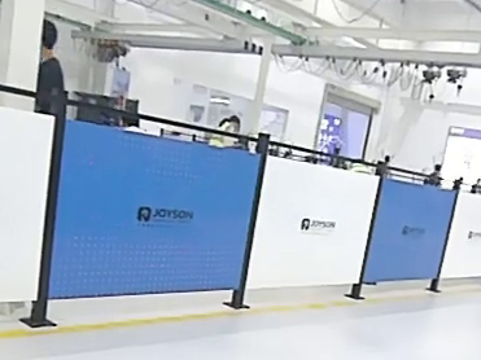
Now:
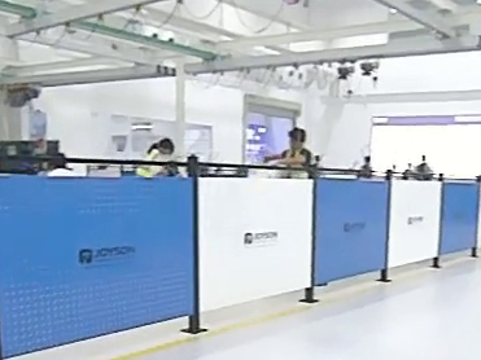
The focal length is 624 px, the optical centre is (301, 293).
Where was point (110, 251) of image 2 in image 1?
[168, 213]
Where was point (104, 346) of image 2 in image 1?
[146, 306]
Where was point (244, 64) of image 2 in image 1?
[330, 53]
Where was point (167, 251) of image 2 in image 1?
[224, 224]
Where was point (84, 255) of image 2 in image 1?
[143, 213]
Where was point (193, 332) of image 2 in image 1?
[236, 306]
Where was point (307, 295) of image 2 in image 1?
[354, 291]
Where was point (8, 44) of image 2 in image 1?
out of view
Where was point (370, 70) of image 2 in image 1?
[456, 78]
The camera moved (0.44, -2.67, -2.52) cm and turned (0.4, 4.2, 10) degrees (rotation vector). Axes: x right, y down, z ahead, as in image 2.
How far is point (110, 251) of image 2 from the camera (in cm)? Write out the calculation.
In image 1: (168, 213)
Lens distortion: small
Corrected for the turn = (168, 213) rotated by (-0.4, -4.2, -10) degrees = (108, 245)
Disparity in y = 245 - 251 = -6 px, too small to triangulate
Estimated depth ≈ 350.9 cm
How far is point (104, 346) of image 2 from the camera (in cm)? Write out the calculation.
In image 1: (146, 306)
Lens distortion: small
Corrected for the turn = (146, 306) rotated by (-0.4, -4.2, -10) degrees = (102, 342)
Disparity in y = 342 - 346 = -4 px, too small to triangulate
Estimated depth ≈ 375.5 cm
